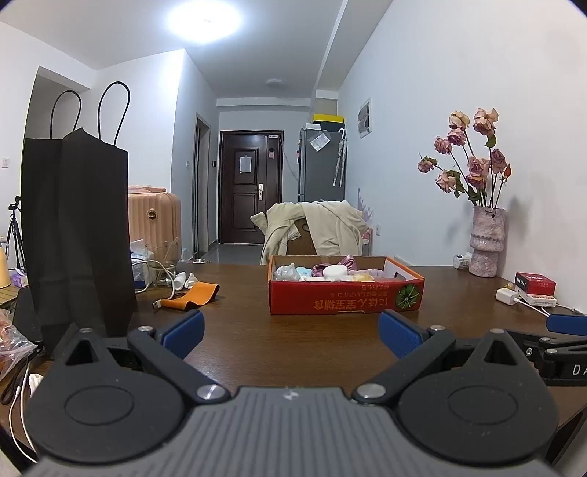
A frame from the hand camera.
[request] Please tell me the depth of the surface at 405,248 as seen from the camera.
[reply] ~1623 millimeters.
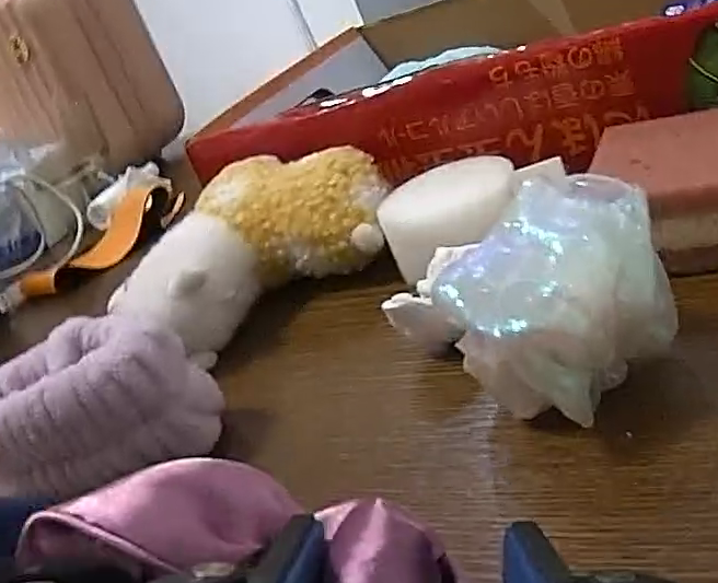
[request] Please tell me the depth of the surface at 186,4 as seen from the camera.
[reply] ~3119 millimeters.
